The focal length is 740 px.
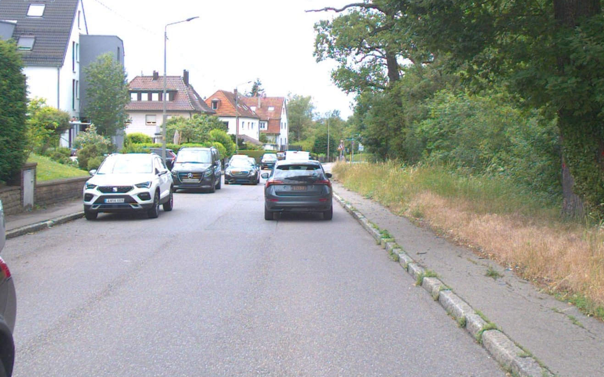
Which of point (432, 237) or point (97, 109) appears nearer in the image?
point (432, 237)

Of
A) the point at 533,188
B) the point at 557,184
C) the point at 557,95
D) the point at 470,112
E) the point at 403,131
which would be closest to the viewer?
the point at 557,95

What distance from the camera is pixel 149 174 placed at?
20871mm

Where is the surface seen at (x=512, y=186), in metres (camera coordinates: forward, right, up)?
(21.19, 6.06, 0.07)

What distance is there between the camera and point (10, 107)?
59.0 ft

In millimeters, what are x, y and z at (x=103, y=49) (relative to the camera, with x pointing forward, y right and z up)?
(61701, -16508, 11046)

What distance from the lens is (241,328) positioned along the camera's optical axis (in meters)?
7.08

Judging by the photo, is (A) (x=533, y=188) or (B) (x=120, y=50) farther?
(B) (x=120, y=50)

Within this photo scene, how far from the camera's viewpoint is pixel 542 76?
15475 millimetres

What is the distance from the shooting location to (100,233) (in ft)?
53.3

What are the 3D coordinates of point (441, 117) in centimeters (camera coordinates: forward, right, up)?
(3483, 664, 322)

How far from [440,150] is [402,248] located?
94.4 ft

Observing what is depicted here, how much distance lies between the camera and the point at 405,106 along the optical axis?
48.5m

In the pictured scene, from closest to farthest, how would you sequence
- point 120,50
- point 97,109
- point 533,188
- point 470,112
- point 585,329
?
point 585,329
point 533,188
point 470,112
point 97,109
point 120,50

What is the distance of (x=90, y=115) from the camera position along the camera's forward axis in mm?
58418

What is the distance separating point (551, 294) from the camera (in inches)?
324

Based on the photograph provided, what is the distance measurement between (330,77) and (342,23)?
19.9 feet

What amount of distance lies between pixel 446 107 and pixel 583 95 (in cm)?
2176

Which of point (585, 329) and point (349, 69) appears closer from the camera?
point (585, 329)

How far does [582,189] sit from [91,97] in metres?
50.8

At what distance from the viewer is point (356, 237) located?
50.7 feet

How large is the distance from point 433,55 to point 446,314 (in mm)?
7410

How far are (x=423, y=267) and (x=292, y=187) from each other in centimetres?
755
